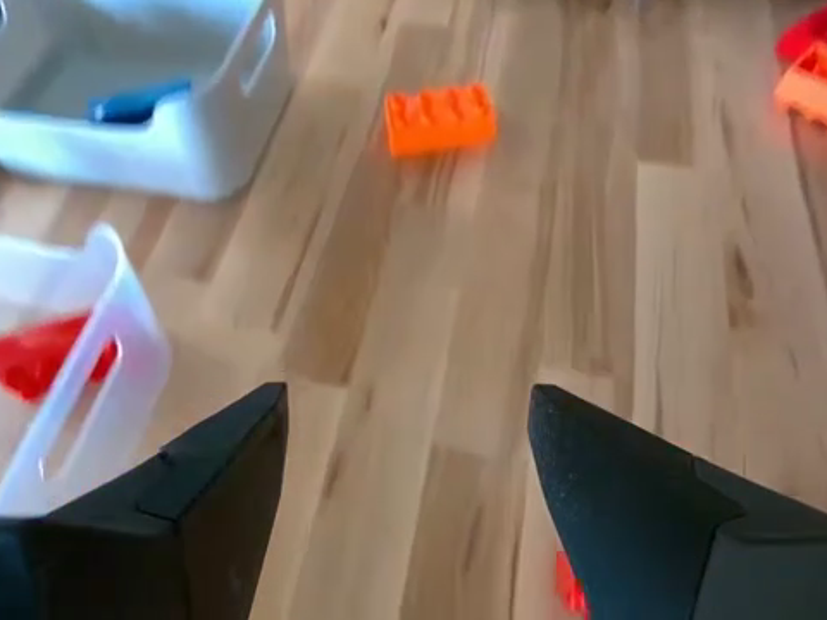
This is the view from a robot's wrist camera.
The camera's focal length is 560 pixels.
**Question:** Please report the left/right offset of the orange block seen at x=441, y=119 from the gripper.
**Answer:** 3.2 cm right

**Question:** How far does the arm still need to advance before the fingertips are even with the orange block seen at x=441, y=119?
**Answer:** 24.8 cm

